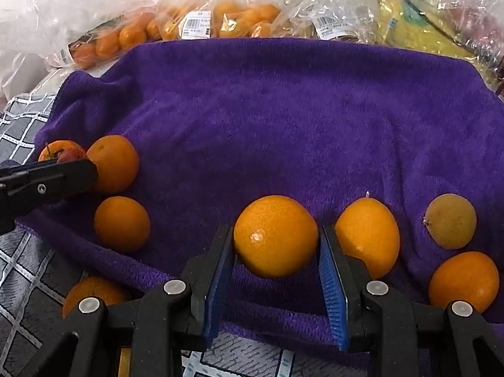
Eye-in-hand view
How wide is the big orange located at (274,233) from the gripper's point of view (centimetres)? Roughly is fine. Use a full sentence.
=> Edge to edge, the big orange located at (274,233) spans 3 centimetres.
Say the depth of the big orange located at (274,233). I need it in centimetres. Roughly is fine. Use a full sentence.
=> Measured from the camera, the big orange located at (274,233) is 10 centimetres away.
